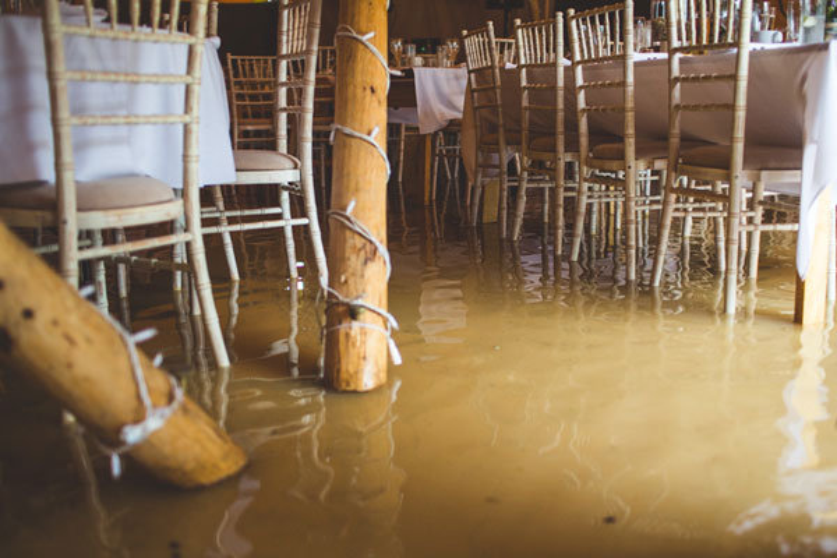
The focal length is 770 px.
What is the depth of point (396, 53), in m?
6.566
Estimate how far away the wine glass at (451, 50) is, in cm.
619.9
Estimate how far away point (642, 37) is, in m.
4.557
